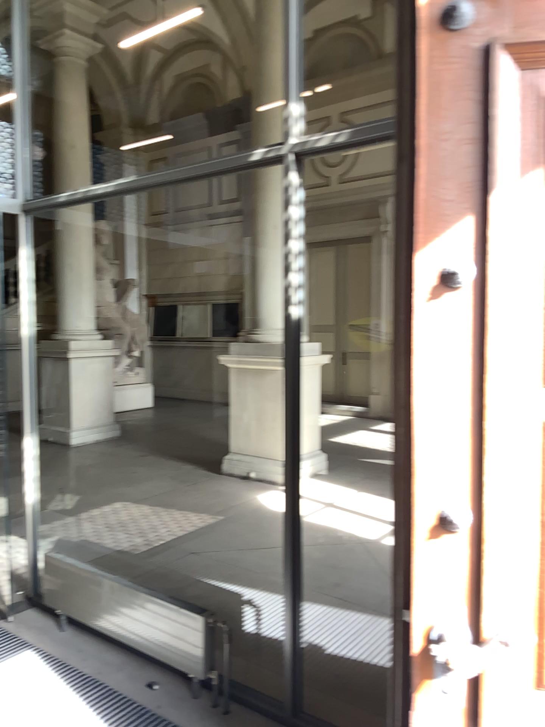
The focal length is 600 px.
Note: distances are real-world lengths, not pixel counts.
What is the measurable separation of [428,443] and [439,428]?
4cm

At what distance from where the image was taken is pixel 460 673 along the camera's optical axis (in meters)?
1.23

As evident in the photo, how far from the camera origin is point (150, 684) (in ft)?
8.95

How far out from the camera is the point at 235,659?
297 centimetres

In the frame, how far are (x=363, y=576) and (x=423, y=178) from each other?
10.6 ft

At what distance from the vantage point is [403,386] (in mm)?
1319

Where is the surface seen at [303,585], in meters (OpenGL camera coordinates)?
(0.20, -1.43, -3.75)

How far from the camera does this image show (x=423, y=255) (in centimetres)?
128

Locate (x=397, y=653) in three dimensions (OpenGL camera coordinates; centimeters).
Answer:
(28, -67, -135)

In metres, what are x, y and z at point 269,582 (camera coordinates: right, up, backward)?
(-0.01, -1.43, -3.81)

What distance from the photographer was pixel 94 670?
112 inches

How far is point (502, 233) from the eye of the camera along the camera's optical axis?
123 cm

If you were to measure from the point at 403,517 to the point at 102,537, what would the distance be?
3716mm

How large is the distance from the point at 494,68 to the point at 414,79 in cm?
16

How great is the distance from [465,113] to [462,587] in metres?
1.00

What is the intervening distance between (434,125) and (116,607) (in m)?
2.55

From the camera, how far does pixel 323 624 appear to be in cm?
325

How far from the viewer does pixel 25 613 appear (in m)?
3.41

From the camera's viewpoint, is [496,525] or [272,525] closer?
[496,525]

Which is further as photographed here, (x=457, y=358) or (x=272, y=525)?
(x=272, y=525)
